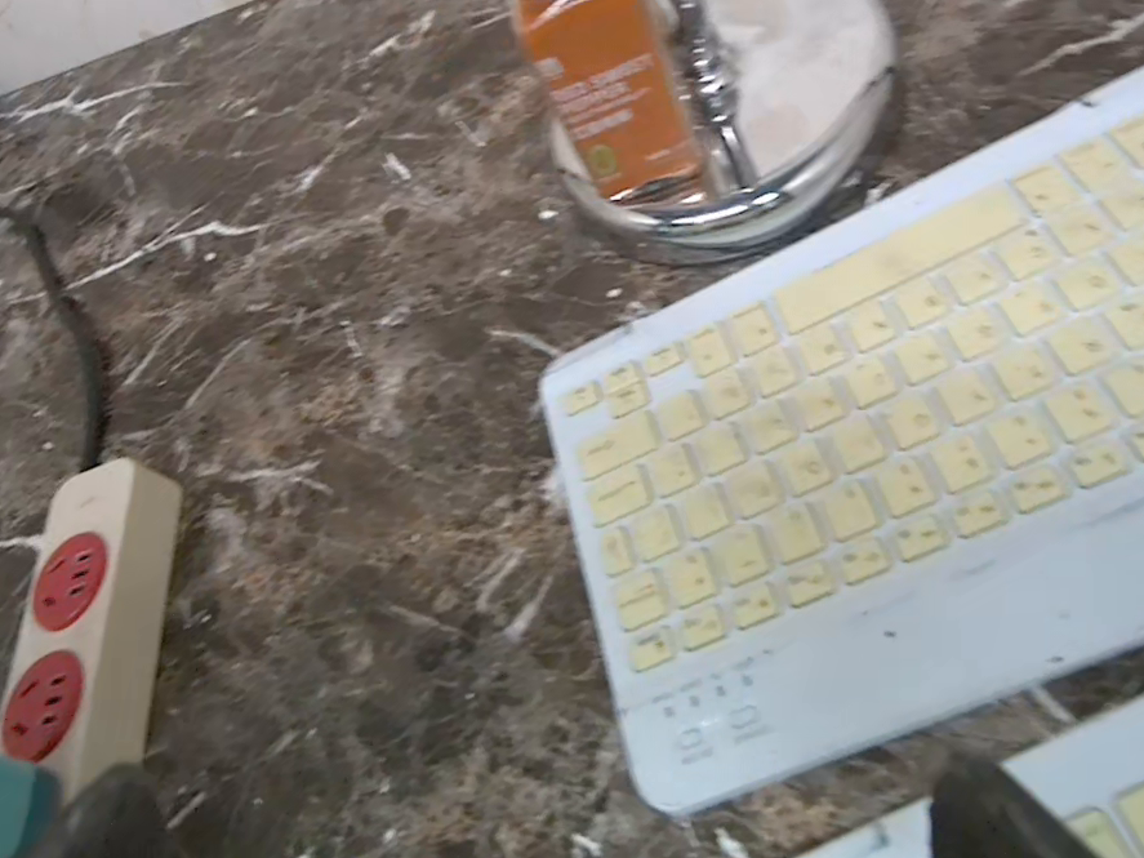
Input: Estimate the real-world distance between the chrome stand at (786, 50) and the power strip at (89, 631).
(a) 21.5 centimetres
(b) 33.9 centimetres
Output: b
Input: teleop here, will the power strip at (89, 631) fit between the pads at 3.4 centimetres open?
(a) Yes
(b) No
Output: b
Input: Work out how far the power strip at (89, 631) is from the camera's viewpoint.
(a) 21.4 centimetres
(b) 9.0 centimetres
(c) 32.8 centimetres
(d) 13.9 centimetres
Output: c
